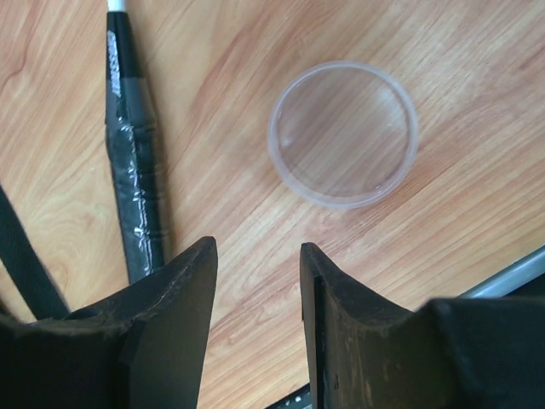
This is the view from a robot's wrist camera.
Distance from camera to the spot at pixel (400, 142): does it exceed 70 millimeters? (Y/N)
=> Y
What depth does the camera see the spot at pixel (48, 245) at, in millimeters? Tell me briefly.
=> The spot at pixel (48, 245) lies at roughly 239 millimeters from the camera.
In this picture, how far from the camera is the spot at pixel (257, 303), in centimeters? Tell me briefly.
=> The distance from the camera to the spot at pixel (257, 303) is 21.8 centimeters.
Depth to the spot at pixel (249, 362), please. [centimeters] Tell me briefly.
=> The camera is separated from the spot at pixel (249, 362) by 23.9 centimeters.
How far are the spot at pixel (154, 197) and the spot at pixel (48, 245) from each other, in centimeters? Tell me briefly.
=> Between the spot at pixel (154, 197) and the spot at pixel (48, 245), the distance is 10.7 centimeters.
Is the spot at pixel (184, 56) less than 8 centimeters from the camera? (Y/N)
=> N
